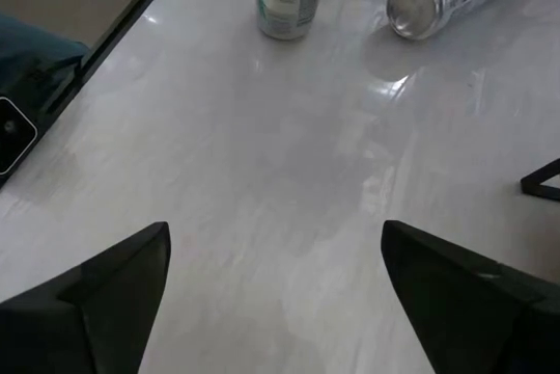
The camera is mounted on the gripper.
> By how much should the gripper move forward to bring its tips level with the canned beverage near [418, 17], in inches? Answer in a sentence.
Along the gripper's pointing direction, the canned beverage near [418, 17] lies ahead of the fingertips by 9.2 inches.
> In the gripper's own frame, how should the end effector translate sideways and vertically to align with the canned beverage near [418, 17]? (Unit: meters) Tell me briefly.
You'd move 0.143 meters right and 0.092 meters up.
